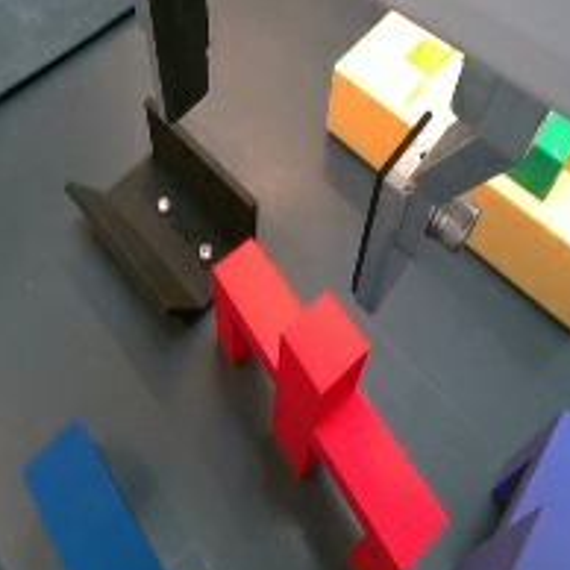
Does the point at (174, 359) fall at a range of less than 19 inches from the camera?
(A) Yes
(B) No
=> (A) Yes
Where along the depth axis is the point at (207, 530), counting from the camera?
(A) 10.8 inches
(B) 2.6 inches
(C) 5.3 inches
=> (A) 10.8 inches
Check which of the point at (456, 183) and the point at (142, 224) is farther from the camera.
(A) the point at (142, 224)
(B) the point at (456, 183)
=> (A) the point at (142, 224)
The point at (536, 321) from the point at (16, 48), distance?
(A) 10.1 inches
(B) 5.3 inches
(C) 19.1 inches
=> (C) 19.1 inches
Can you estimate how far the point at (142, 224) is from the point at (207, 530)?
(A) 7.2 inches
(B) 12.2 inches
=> (A) 7.2 inches
